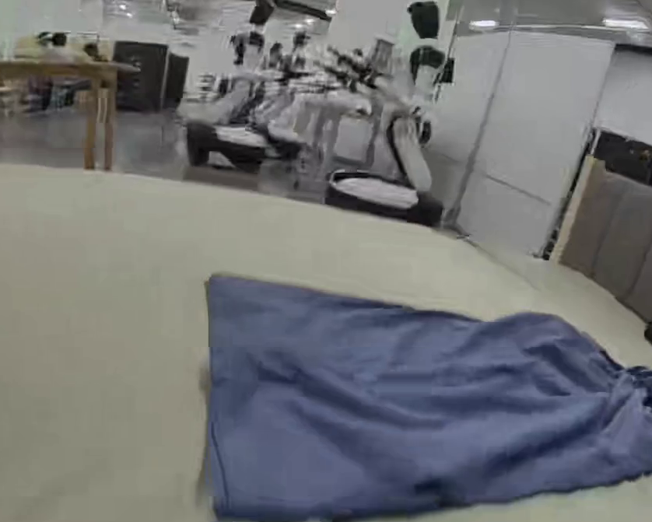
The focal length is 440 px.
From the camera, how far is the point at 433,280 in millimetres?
756

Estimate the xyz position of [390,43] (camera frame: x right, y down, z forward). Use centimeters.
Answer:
(90.5, -296.2, 558.5)

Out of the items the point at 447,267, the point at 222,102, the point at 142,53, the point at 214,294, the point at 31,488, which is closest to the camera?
the point at 31,488

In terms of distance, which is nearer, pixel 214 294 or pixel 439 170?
pixel 214 294

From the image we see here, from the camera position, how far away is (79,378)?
11.48 inches

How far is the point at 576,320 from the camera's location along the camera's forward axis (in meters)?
0.807

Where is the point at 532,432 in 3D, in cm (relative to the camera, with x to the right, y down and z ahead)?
(18.5, 14.2, 34.3)

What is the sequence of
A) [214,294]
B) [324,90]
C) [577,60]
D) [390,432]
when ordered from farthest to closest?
[324,90] > [577,60] > [214,294] > [390,432]

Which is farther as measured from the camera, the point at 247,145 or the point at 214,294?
the point at 247,145

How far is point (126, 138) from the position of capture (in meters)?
4.704

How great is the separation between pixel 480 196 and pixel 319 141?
1909 mm

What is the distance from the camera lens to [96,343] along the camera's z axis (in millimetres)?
340

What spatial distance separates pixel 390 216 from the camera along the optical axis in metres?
2.641

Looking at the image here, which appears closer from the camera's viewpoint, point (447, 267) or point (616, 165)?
point (447, 267)

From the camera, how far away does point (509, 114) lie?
3.164 m

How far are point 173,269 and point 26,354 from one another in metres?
0.240

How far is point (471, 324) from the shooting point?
0.570 m

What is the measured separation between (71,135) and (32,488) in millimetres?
5274

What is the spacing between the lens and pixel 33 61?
1366 mm

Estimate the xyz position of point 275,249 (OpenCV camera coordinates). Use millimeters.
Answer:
(-78, -19, 691)

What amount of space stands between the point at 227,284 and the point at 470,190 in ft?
10.993

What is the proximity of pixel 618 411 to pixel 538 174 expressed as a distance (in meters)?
2.818

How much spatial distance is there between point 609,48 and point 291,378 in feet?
10.284
